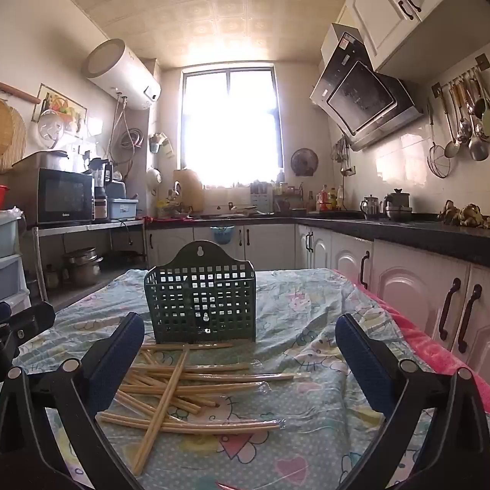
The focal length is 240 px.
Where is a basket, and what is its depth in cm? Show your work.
Position in the image: (200, 297)
Opposite edges: (145, 293), (255, 290)
Span in pixels = √((255 - 145)² + (293 - 290)²) = 110 px
Actual span ≈ 17.5 cm
Distance = focal length × actual span / span in pixels = 240 × 17.5 / 110 = 38.2 cm
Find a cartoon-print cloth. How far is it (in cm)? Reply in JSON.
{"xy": [325, 433], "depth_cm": 16.2}
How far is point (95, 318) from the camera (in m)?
0.438
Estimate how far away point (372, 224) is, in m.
0.596
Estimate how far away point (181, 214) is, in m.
2.170
